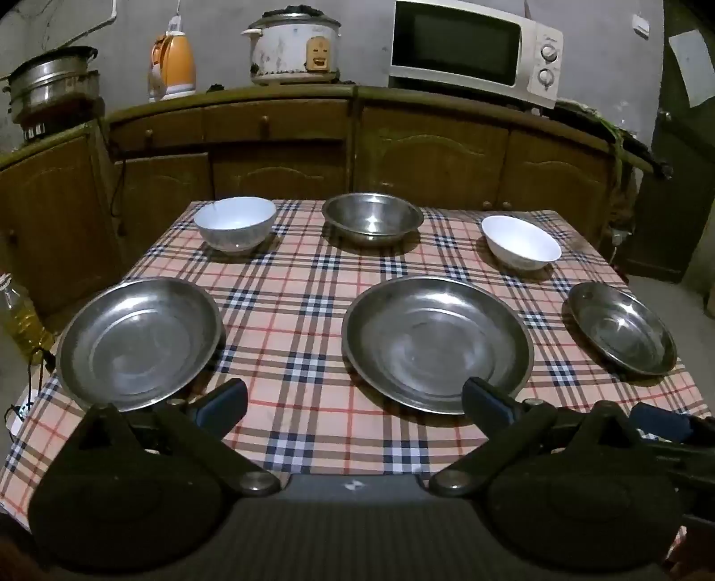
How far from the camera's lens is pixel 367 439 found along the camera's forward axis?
277 millimetres

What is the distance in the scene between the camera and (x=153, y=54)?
0.614m

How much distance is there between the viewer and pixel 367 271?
1.578 feet

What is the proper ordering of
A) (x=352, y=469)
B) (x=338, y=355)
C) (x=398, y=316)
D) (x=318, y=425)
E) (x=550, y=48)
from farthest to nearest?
(x=550, y=48)
(x=398, y=316)
(x=338, y=355)
(x=318, y=425)
(x=352, y=469)

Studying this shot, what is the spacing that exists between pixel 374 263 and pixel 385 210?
138 mm

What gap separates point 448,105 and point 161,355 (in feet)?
2.459

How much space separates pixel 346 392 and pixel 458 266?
0.295 m

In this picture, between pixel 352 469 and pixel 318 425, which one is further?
pixel 318 425

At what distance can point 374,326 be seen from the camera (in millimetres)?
380

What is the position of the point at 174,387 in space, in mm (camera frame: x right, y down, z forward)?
(-175, 78, 281)

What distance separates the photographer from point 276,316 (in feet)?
1.307

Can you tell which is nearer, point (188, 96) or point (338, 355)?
point (338, 355)

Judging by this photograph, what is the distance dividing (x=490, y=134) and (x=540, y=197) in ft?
0.727

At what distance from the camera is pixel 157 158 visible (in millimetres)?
759

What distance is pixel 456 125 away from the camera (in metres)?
0.684

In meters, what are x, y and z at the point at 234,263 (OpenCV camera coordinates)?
(-0.184, -0.065, 0.480)

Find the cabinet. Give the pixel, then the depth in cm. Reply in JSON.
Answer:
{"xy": [362, 148], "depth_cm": 74.0}

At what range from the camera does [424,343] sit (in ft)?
1.215
